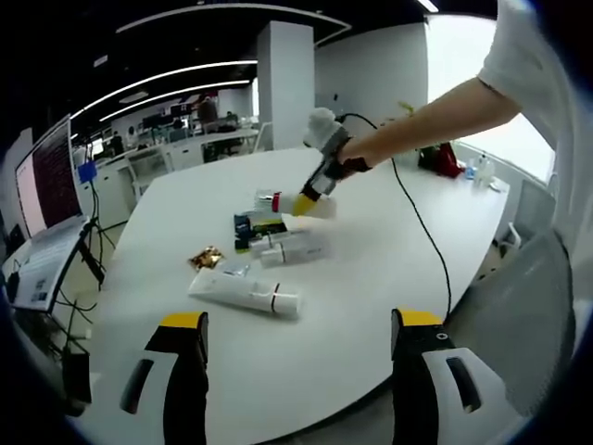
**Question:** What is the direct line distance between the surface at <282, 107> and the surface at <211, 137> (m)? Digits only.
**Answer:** 1.113

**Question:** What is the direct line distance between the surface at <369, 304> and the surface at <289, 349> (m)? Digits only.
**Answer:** 0.136

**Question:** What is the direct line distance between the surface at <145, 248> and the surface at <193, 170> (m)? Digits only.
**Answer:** 0.687

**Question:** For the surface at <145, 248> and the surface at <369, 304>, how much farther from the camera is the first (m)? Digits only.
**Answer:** 0.106

